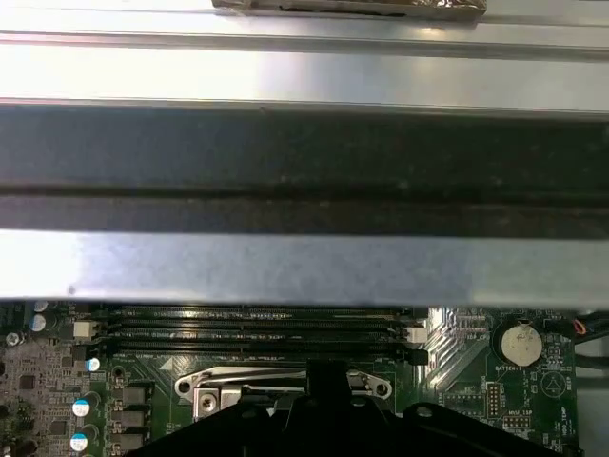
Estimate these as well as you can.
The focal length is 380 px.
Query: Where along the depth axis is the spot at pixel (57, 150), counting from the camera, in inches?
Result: About 1.3 in from the camera.
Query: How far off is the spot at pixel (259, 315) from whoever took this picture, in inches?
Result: Close to 7.1 in.
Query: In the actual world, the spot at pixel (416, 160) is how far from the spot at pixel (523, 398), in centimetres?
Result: About 19.6 cm apart.
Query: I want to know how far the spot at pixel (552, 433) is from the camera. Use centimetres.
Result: 18.1 cm from the camera.
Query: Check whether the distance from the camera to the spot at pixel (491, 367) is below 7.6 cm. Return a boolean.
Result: false
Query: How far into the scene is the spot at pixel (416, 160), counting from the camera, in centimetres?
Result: Depth: 3.5 cm.
